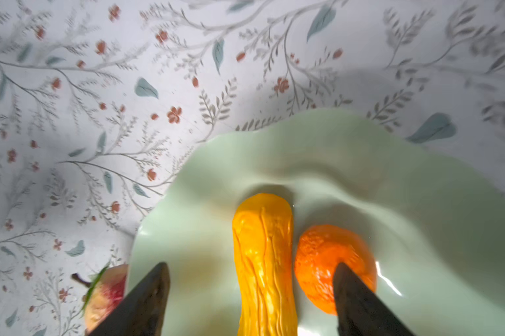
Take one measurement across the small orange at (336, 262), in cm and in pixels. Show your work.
Real size ≈ 4.9 cm
Opposite edges: (299, 285), (367, 245)
Size in the image = √((367 - 299)² + (285 - 245)²) = 79 px
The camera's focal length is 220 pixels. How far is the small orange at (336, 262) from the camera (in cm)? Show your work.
Depth = focal length · real size / size in the image = 220 · 4.9 / 79 = 13.6 cm
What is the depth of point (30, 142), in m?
0.271
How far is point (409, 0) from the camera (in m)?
0.172
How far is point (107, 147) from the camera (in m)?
0.239
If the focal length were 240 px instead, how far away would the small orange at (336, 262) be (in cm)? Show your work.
Depth = focal length · real size / size in the image = 240 · 4.9 / 79 = 14.9 cm
